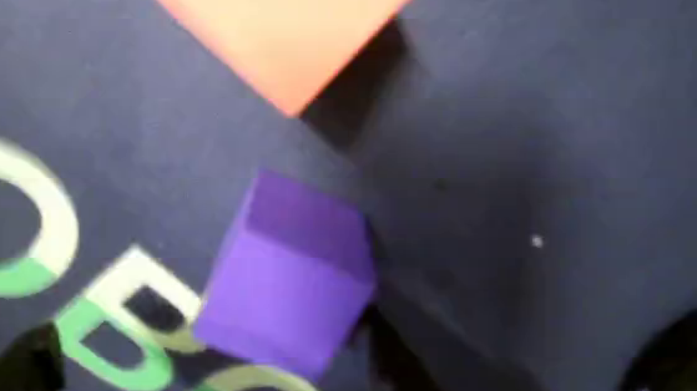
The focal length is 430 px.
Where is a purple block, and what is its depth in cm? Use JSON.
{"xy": [291, 288], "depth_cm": 6.9}
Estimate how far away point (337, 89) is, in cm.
8.2
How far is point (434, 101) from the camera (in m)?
0.082
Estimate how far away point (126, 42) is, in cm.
7.9
